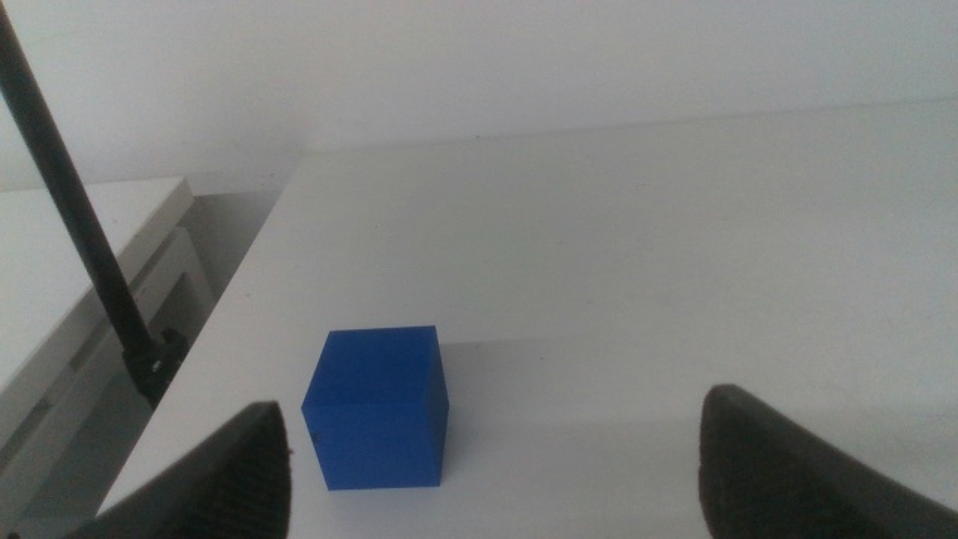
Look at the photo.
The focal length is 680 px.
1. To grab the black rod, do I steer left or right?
left
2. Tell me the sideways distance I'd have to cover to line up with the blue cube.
1.6 in left
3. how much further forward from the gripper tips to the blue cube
4.6 in
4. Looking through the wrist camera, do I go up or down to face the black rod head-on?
up
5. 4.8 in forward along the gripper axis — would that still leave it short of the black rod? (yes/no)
yes
